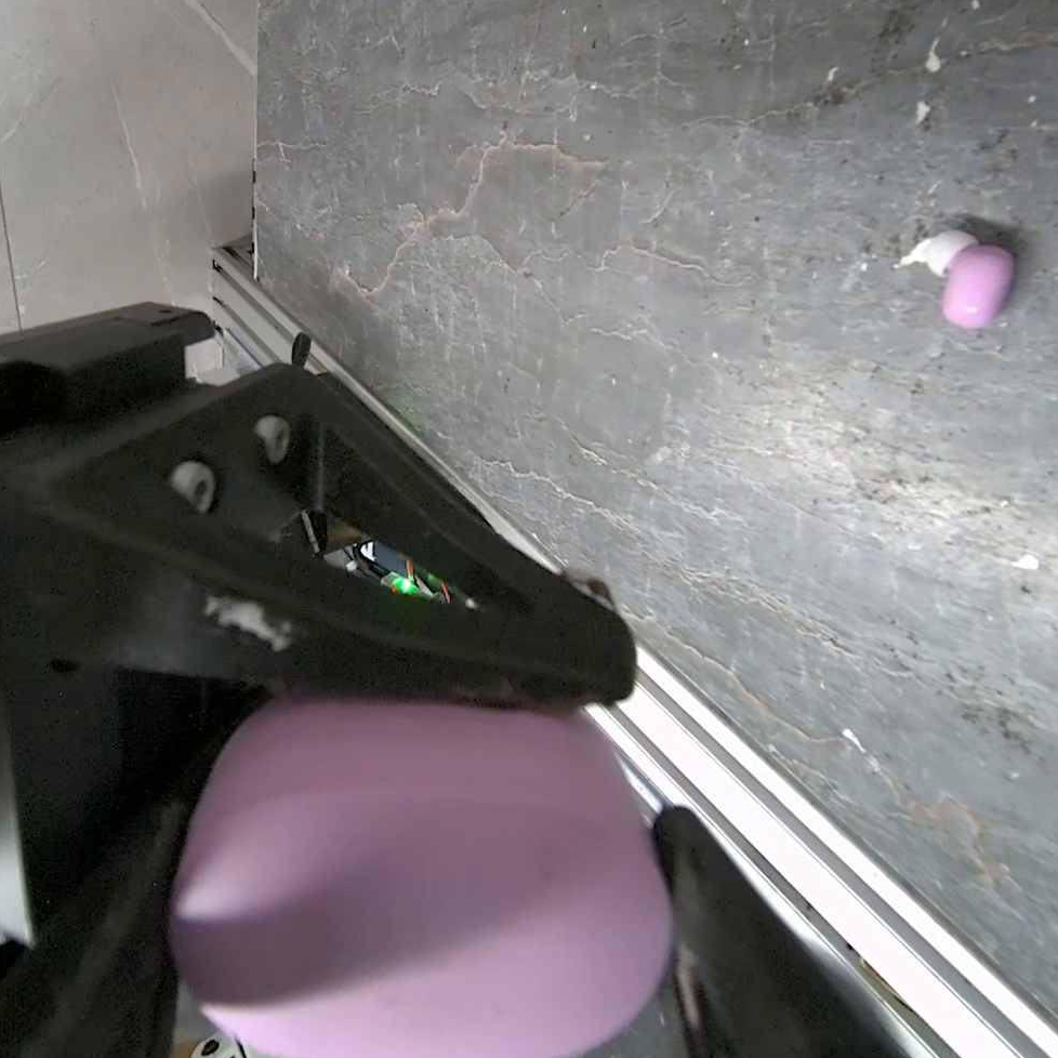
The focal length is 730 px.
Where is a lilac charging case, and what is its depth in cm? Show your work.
Location: (418, 911)
Opposite edges: (177, 877), (666, 897)
Apparent span = sqrt((666 - 177)^2 + (897 - 877)^2) = 489 px
Physical span ≈ 5.7 cm
Depth = focal length * physical span / apparent span = 730 * 5.7 / 489 = 8.5 cm
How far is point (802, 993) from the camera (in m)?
0.07
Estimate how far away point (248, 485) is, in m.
0.12
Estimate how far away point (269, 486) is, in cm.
12.1
